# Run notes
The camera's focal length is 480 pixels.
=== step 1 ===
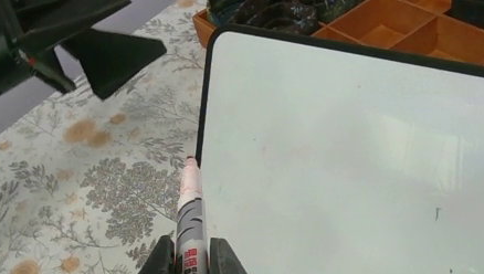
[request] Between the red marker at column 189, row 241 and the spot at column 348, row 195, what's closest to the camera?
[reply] red marker at column 189, row 241
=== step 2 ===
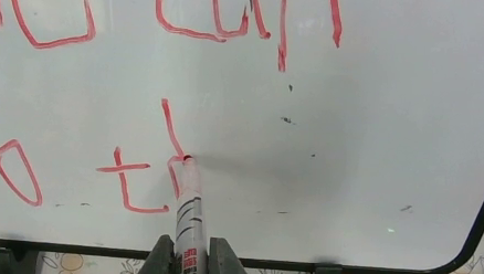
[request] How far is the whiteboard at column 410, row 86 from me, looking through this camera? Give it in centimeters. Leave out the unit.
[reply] 17.7
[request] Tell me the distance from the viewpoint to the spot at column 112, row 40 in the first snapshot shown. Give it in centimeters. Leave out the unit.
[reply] 43.4
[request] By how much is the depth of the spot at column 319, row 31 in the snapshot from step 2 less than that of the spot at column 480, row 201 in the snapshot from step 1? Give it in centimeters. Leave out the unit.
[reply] 10.3
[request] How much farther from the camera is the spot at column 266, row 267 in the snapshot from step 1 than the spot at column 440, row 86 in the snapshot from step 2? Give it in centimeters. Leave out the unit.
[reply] 19.2
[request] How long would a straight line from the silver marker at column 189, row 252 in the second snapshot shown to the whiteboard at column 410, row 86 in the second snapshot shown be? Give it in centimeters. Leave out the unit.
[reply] 10.1
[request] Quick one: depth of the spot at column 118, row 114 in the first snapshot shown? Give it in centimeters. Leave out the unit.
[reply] 63.6
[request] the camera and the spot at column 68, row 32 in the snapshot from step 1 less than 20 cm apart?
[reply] No.
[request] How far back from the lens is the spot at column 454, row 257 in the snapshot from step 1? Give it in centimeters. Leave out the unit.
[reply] 28.3
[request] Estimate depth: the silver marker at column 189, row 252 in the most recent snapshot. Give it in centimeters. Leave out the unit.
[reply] 13.0
